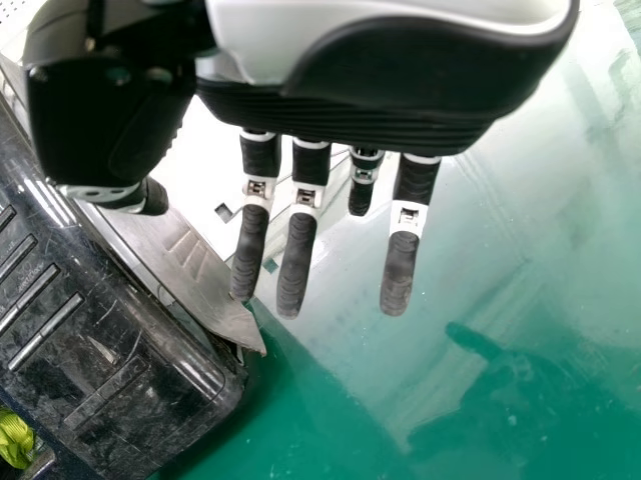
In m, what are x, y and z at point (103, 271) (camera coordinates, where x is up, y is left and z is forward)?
(-0.018, 0.118, 0.157)

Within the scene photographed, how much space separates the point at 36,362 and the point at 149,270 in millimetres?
80

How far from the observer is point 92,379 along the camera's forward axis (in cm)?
15.3

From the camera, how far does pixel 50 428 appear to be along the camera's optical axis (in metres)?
0.144

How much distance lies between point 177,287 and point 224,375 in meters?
0.059

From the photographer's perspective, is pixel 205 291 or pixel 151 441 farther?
pixel 205 291

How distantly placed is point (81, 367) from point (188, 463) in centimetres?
8.4

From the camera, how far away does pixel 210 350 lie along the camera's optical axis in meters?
0.184

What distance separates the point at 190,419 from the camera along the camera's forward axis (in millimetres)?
172

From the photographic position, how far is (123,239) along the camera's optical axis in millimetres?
176

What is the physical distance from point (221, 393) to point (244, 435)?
0.026 m

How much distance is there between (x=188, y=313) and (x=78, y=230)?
0.073 meters

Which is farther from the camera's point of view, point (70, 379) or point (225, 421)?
point (225, 421)

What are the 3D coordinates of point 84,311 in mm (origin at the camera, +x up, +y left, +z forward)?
(-37, 127, 152)

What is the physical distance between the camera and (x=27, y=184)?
14.3 cm

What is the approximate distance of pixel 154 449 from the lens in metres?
0.166

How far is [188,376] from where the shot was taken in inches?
6.75

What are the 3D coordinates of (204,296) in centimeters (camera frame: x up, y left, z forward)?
(-4.1, 9.6, 23.7)

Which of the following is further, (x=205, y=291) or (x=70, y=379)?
(x=205, y=291)

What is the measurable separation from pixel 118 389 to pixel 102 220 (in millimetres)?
86

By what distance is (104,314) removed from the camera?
156mm
